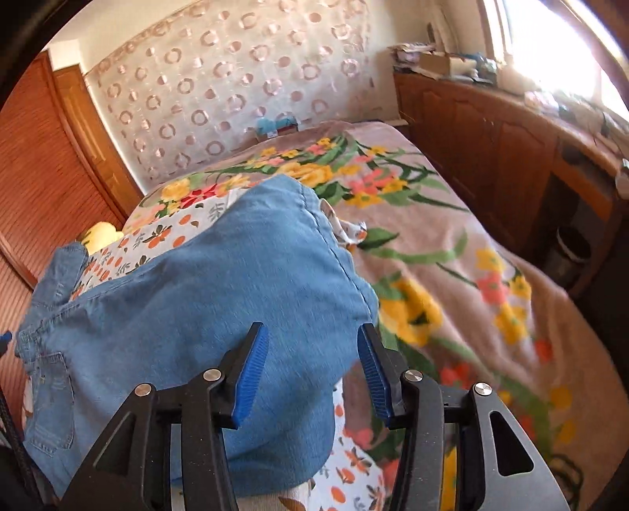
Okay, the spot at (468, 103) versus the spot at (366, 347): which one's closer to the camera?

the spot at (366, 347)

Between the spot at (379, 142) and the spot at (523, 231), what's closest to the camera?

the spot at (523, 231)

distance from camera to the spot at (466, 286)? A rough figure will do.

about 0.45 m

depth from camera for the spot at (522, 225)
A rough figure will do.

about 0.77 m

What is the direct line distance between the spot at (415, 329) and the spot at (468, 103)? A rough figure will do.

about 1.15 m

i need the depth for the spot at (415, 329)
A rough figure will do.

about 0.44 m

